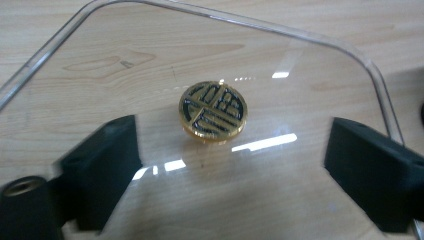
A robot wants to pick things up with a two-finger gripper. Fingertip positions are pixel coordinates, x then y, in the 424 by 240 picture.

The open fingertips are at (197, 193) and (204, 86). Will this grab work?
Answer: Yes

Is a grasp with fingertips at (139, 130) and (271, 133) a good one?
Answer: Yes

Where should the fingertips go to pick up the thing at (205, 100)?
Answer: [[162, 123], [255, 142]]

